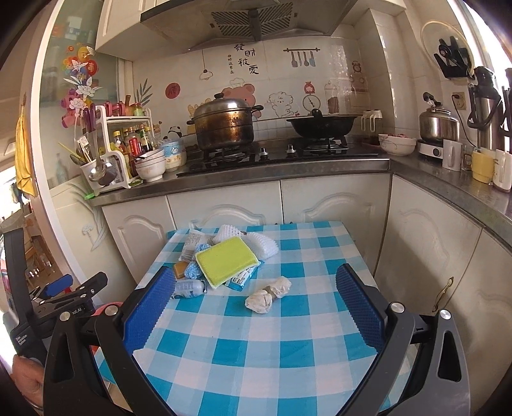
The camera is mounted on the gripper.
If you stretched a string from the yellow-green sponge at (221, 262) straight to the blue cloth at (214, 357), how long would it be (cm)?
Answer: Around 21.9 centimetres.
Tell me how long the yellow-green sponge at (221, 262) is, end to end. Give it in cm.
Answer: Around 12.2 centimetres.
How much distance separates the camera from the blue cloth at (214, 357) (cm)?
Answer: Around 26.1 centimetres.
